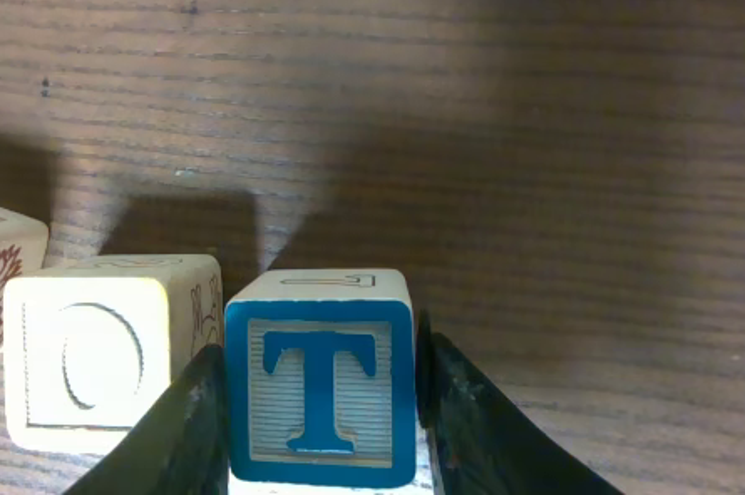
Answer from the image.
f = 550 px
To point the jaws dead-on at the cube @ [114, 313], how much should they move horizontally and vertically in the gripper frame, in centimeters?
left 3.2 and up 1.6
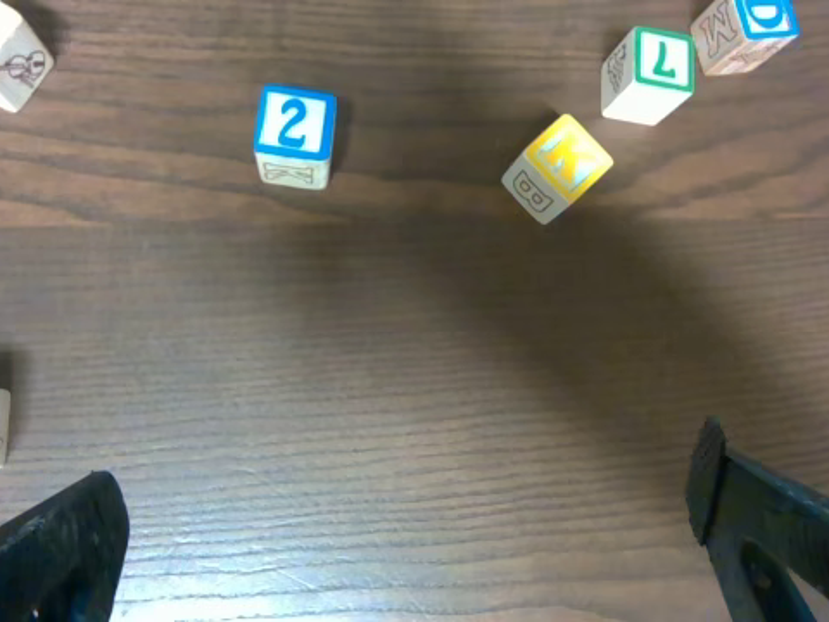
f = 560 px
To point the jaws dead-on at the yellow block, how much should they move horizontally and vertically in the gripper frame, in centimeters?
right 7.0 and up 3.3
